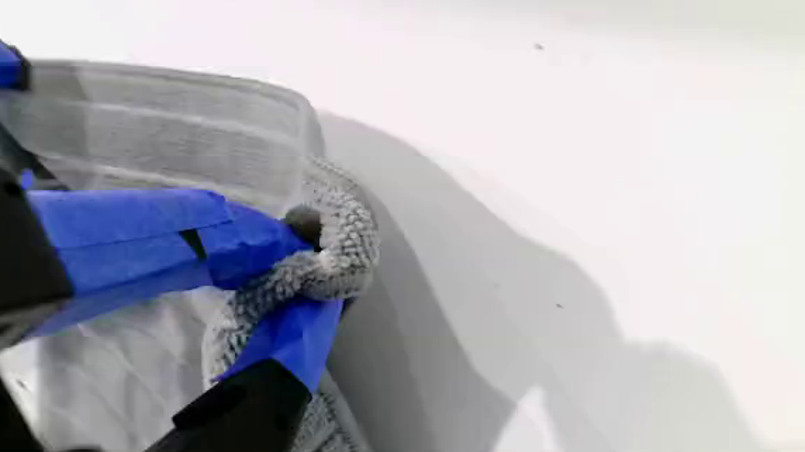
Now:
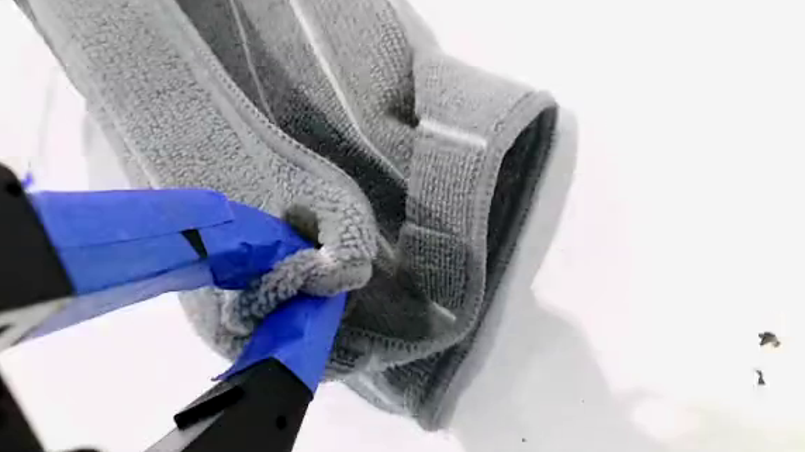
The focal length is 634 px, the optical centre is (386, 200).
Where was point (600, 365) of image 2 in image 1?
out of view
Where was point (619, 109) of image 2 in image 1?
out of view
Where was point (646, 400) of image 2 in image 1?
out of view
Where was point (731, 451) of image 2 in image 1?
out of view
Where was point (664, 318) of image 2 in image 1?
out of view
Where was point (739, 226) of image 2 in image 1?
out of view
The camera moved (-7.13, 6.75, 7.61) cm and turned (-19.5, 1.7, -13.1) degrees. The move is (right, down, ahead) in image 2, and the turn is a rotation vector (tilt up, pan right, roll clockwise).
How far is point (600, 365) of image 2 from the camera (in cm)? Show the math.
In image 1: out of view, so can't triangulate
Estimated depth ≈ 15.8 cm
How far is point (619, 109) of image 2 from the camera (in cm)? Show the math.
In image 1: out of view, so can't triangulate
Estimated depth ≈ 14.9 cm
